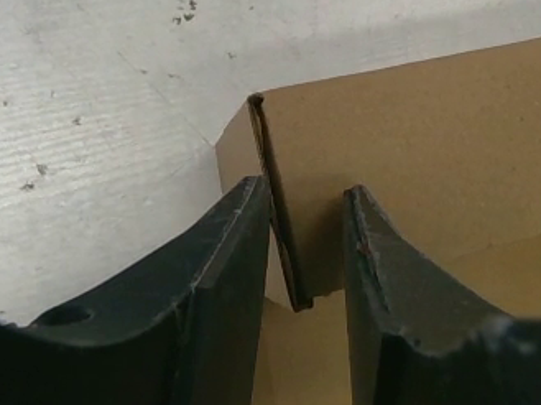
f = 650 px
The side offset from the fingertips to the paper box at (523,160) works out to 5.7 cm to the right.
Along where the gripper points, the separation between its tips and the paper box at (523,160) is 1.9 cm.
